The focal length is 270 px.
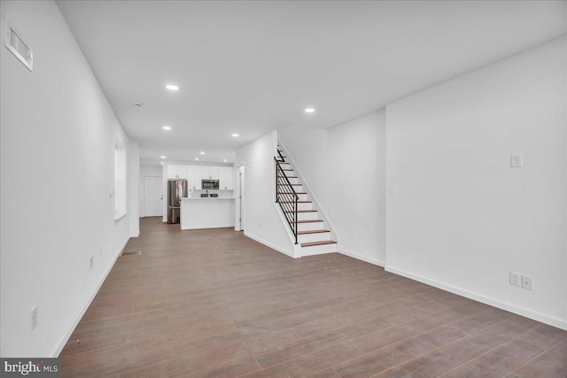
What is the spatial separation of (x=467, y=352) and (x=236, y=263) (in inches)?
130

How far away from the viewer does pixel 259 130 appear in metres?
5.70

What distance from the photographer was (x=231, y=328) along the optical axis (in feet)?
7.66

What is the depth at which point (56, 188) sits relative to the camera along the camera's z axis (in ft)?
6.17

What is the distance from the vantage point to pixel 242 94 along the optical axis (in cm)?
358

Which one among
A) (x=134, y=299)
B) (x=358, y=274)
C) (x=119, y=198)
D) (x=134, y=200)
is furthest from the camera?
(x=134, y=200)

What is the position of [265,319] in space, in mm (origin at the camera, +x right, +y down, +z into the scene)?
(-172, 1237, 2520)

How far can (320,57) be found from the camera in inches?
102

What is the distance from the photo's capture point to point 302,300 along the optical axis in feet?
9.66

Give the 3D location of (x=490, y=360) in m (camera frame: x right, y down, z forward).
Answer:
(1.49, 1.24, 1.91)

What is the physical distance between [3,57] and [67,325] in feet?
6.49

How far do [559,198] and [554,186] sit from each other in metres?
0.11

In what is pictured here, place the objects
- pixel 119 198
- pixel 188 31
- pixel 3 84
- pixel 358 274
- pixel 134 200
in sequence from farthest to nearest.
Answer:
pixel 134 200 > pixel 119 198 > pixel 358 274 > pixel 188 31 > pixel 3 84

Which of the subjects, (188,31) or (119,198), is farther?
(119,198)

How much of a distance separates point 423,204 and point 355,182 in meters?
1.56

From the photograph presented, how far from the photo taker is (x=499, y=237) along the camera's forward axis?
8.96 feet

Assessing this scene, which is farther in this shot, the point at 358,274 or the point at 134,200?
the point at 134,200

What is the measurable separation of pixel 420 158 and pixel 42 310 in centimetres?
400

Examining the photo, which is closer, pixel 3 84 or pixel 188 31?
pixel 3 84

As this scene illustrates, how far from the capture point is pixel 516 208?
2604 mm

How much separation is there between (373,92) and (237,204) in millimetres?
5958

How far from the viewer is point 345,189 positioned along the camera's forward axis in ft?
17.0

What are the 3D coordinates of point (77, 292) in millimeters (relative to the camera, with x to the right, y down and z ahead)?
(-1864, 938, 2400)
